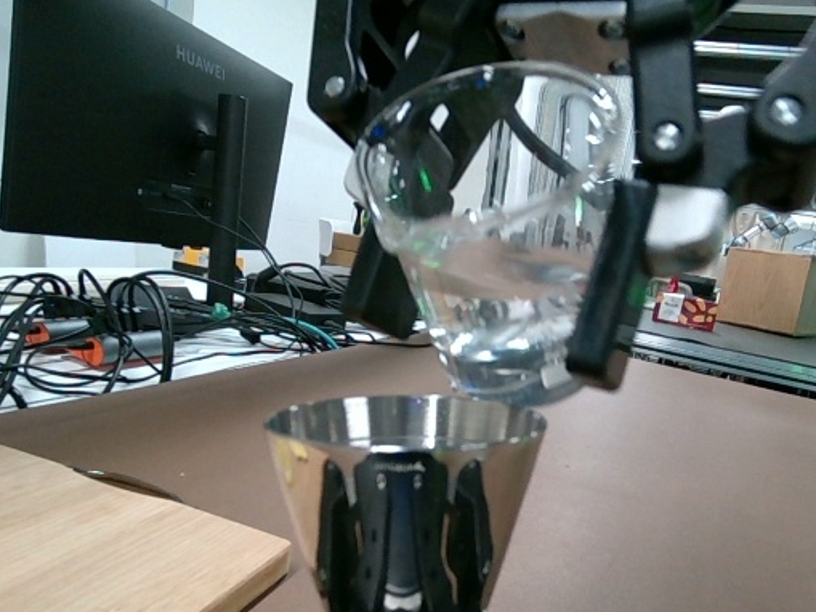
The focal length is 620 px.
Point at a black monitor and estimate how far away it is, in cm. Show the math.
Position in the image: (145, 128)
Edge pixels: (95, 237), (174, 15)
Size in pixels = √((174 - 95)² + (237 - 15)²) = 236 px
Actual size ≈ 33.0 cm
Distance = focal length · actual size / size in pixels = 620 · 33.0 / 236 = 86.7 cm
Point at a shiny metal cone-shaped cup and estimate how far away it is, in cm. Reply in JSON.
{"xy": [401, 486], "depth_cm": 9.3}
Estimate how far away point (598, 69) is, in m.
0.17
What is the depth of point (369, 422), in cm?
14.1
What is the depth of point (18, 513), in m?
0.30
